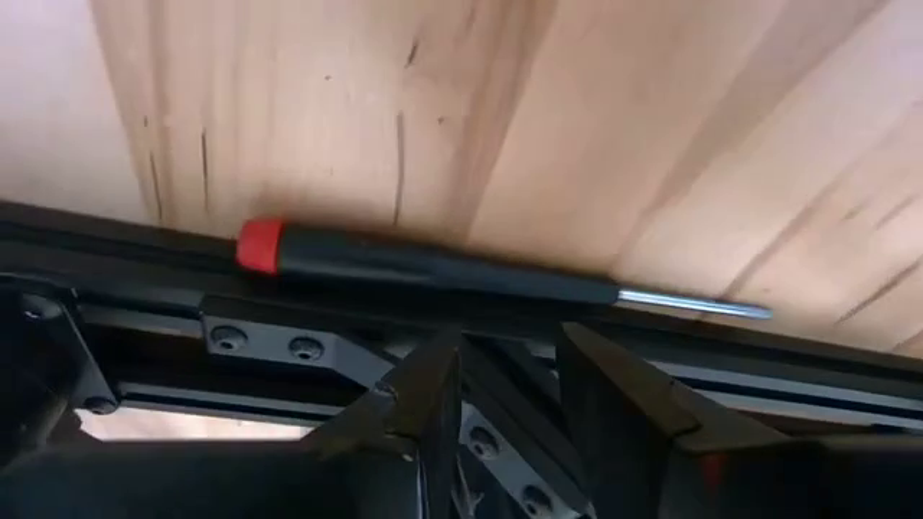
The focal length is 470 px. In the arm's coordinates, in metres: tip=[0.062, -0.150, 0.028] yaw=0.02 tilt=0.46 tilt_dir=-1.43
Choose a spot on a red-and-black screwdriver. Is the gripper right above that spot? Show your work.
Red-and-black screwdriver: at (420, 263)
Going straight down, the gripper lands at: (494, 248)
Error right in the picture ≈ -0.021 m
Error up in the picture ≈ 0.000 m
Picture right, in the arm's axes = (cos(yaw), sin(yaw)) = (cos(0.02), sin(0.02)) = (1.000, 0.020)
Picture up, in the arm's axes = (-sin(yaw), cos(yaw)) = (-0.020, 1.000)
Move = error right · picture right + error up · picture up = -0.021 · (1.000, 0.020) + 0.000 · (-0.020, 1.000) = (-0.021, 0.000) m
Goal = tip + move = (0.062, -0.150) + (-0.021, 0.000) = (0.041, -0.150) m
Length of the move = √((-0.021)² + 0.000²) = 0.021 m
Lined up (within 0.02 m)? 0.021 ≥ 0.02, so no
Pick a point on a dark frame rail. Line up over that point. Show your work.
Dark frame rail: at (101, 260)
Going straight down, the gripper lands at: (494, 248)
Error right in the picture ≈ -0.101 m
Error up in the picture ≈ 0.009 m (as if seen from straight overhead; perspective puts the point's pixel below the landing spot)
Picture right, in the arm's axes = (cos(yaw), sin(yaw)) = (cos(0.02), sin(0.02)) = (1.000, 0.020)
Picture up, in the arm's axes = (-sin(yaw), cos(yaw)) = (-0.020, 1.000)
Move = error right · picture right + error up · picture up = -0.101 · (1.000, 0.020) + 0.009 · (-0.020, 1.000) = (-0.101, 0.007) m
Goal = tip + move = (0.062, -0.150) + (-0.101, 0.007) = (-0.039, -0.143) m
Length of the move = √((-0.101)² + 0.007²) = 0.101 m
Already lined up (within 0.02 m)? 0.101 ≥ 0.02, so no
